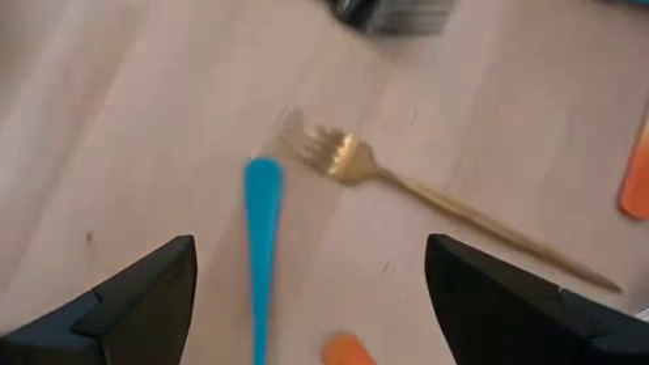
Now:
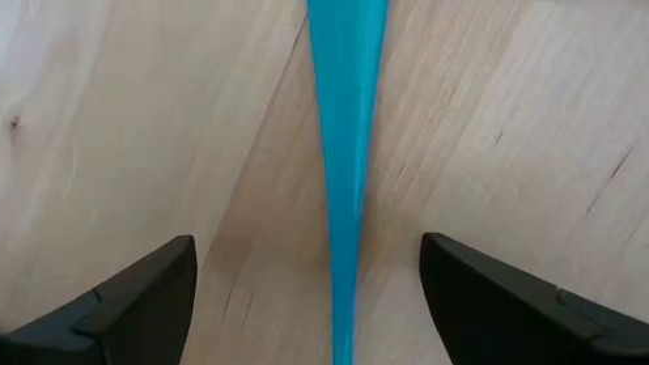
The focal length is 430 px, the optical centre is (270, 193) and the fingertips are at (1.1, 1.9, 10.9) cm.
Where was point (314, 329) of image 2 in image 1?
[244, 347]
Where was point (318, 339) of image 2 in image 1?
[246, 353]
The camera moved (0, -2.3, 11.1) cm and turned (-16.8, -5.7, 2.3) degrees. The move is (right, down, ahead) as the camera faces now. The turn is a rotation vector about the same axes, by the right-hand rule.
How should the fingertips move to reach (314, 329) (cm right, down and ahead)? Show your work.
Same point in image 1: (244, 347)
Lens distortion: small
With the camera's turn undone = (244, 347) rotated by (16.8, 5.7, -2.3) degrees = (291, 215)
Disparity in y = 215 - 329 = -114 px
Pixels from centre = 215 - 193 = 22 px
Depth = (focal length × move down - pixels from centre × move ahead) / disparity = (430 × (-2.3) - 22 × 11.1) / (-114) = (-989 - 244.2) / (-114) = -1233.2 / (-114) = 10.8 cm
Right of the camera = (x - centre x) × depth / focal length = (314 - 270) × 10.8 / 430 = 1.1 cm
Down from the camera = (y - centre y) × depth / focal length = (329 - 193) × 10.8 / 430 = 3.4 cm
Offset = (right, down, depth) - fingertips = (1.1, 3.4, 10.8) - (1.1, 1.9, 10.9) = (0.0, 1.5, -0.1) cm
Between the fingers? maybe
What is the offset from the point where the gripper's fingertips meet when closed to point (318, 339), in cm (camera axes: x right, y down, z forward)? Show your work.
Same point in image 1: (246, 353)
Lens distortion: small
With the camera's turn undone = (246, 353) rotated by (16.8, 5.7, -2.3) degrees = (293, 220)
Disparity in y = 220 - 339 = -119 px
Pixels from centre = 220 - 193 = 27 px
Depth = (focal length × move down - pixels from centre × move ahead) / disparity = (430 × (-2.3) - 27 × 11.1) / (-119) = (-989 - 299.7) / (-119) = -1288.7 / (-119) = 10.8 cm
Right of the camera = (x - centre x) × depth / focal length = (318 - 270) × 10.8 / 430 = 1.2 cm
Down from the camera = (y - centre y) × depth / focal length = (339 - 193) × 10.8 / 430 = 3.7 cm
Offset = (right, down, depth) - fingertips = (1.2, 3.7, 10.8) - (1.1, 1.9, 10.9) = (0.1, 1.8, -0.1) cm
Between the fingers? maybe
